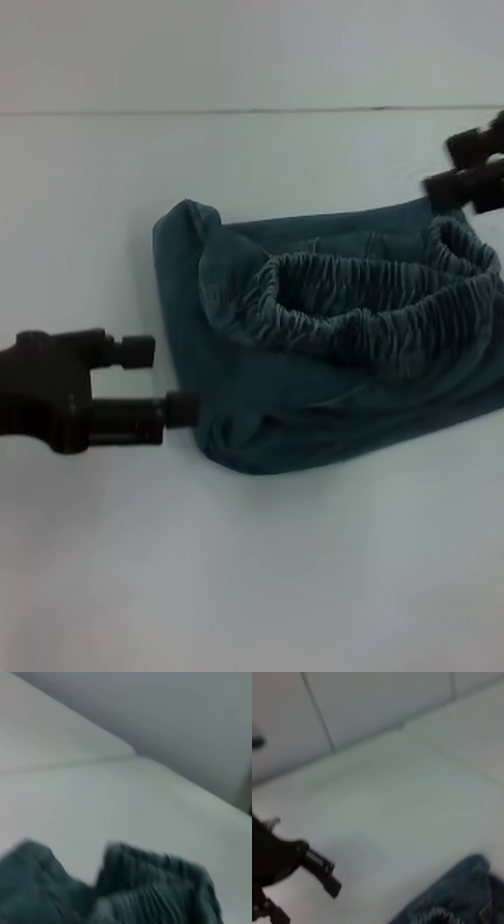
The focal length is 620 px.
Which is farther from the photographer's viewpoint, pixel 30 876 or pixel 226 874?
pixel 226 874

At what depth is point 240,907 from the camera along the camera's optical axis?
584mm

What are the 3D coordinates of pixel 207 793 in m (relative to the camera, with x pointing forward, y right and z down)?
(0.867, 0.115, -0.006)

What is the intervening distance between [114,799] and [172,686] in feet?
0.963

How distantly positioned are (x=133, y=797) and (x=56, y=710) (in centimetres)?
25.4

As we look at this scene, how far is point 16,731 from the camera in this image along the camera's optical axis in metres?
0.775

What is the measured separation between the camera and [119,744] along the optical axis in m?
0.905

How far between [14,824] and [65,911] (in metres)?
0.164

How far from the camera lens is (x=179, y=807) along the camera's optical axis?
76.5 centimetres

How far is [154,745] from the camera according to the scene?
0.956m

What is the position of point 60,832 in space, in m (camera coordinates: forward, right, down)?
(0.572, -0.060, 0.032)

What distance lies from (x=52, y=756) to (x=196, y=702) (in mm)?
273

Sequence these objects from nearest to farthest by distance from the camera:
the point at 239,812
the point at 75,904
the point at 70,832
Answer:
the point at 75,904, the point at 70,832, the point at 239,812

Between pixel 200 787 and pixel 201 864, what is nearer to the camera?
pixel 201 864

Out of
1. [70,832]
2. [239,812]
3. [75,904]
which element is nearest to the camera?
[75,904]

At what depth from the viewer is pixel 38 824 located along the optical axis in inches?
22.46

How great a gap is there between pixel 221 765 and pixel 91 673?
0.837 feet

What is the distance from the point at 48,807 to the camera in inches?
24.07

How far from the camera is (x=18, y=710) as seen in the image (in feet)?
2.785

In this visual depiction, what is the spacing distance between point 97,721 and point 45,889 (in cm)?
59.4

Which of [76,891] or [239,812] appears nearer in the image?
[76,891]

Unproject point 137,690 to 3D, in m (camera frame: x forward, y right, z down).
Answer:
(0.953, 0.018, -0.165)

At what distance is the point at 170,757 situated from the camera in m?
0.949
